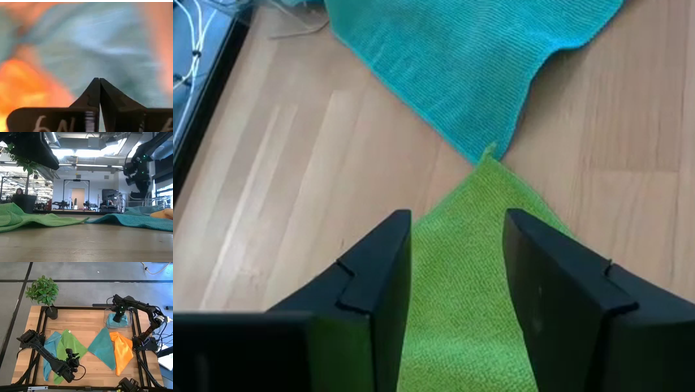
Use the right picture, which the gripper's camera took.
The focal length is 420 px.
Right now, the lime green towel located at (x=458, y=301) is 5 inches from the gripper tips.
